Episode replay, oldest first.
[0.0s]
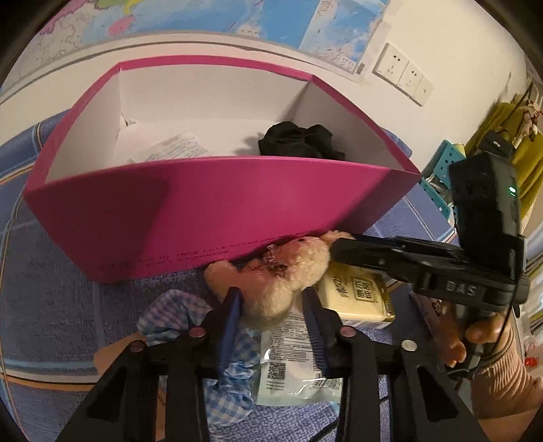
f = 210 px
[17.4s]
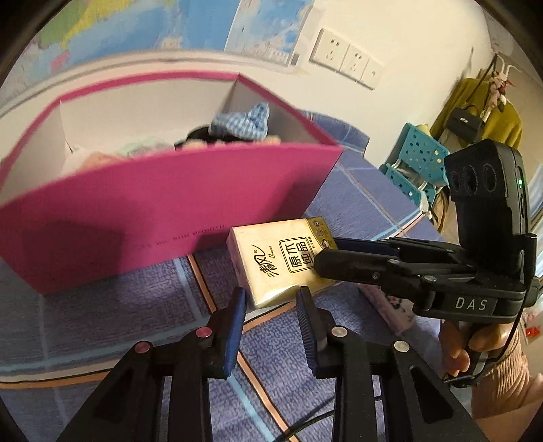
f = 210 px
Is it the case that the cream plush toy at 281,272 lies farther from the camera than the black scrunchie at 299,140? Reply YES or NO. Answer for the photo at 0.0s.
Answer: NO
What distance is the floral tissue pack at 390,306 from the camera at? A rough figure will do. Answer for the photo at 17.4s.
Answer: 174 mm
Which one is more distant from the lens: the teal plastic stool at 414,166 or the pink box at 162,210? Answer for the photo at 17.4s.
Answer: the teal plastic stool
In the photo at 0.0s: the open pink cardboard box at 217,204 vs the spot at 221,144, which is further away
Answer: the spot at 221,144
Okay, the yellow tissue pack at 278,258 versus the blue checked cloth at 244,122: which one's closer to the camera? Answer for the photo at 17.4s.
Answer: the yellow tissue pack
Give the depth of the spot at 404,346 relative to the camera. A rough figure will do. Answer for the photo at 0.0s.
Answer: 61 mm
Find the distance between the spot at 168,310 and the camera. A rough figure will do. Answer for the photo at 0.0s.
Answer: 108 mm
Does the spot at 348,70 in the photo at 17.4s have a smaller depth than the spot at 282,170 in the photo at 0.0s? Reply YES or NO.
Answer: NO
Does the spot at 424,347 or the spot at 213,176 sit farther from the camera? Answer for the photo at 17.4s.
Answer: the spot at 424,347
